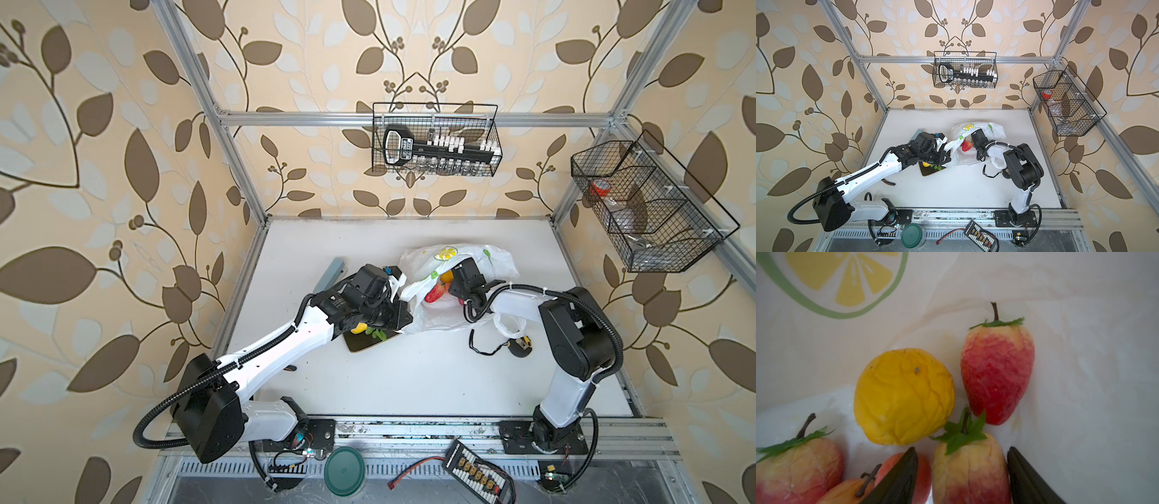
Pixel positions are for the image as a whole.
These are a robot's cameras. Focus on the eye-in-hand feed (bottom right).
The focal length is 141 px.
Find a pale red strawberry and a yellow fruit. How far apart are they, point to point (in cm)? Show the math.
Pale red strawberry: at (969, 472), depth ≈ 7.6 cm
Yellow fruit: at (904, 396), depth ≈ 8.0 cm
Gap across the image ≈ 5.3 cm
Depth gap = 8.0 - 7.6 = 0.4 cm
Total distance = sqrt(gap across the image^2 + depth gap^2) = sqrt(5.3^2 + 0.4^2) = 5.3 cm
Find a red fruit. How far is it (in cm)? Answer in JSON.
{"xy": [925, 474], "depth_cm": 9.7}
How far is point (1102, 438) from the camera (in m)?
0.108
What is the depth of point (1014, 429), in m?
0.120
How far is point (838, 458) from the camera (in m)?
0.125
